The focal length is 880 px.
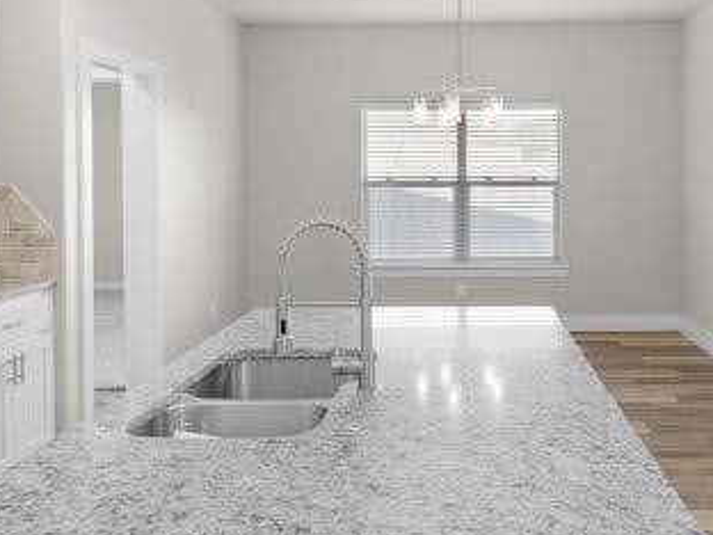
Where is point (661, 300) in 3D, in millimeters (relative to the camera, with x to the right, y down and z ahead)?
(2618, 284, 7349)

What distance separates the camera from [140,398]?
2082 mm

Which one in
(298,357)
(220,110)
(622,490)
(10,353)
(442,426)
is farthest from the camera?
(220,110)

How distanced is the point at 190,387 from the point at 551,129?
223 inches

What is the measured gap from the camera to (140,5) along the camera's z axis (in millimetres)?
5050

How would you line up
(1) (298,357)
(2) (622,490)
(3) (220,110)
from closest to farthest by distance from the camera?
(2) (622,490)
(1) (298,357)
(3) (220,110)

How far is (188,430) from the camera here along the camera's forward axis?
2.12m

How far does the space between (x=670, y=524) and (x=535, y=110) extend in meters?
6.35

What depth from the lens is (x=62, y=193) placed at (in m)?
4.16

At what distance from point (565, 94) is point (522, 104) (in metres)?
0.38

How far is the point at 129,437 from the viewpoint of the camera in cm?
176

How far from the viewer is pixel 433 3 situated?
249 inches

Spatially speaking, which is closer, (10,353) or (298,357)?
(298,357)

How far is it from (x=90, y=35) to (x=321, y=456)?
3391 mm

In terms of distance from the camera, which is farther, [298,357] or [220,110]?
[220,110]

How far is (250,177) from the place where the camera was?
753cm

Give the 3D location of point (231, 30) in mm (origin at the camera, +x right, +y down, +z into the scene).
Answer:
(-994, -1908, 7028)

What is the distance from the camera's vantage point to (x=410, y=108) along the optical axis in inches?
289

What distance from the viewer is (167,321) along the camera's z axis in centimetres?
563

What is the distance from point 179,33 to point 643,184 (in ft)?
13.1

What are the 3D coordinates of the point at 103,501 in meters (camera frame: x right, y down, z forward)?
(-0.38, 0.36, 1.43)

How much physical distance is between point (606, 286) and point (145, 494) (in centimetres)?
642

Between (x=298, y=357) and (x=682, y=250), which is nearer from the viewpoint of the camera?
(x=298, y=357)
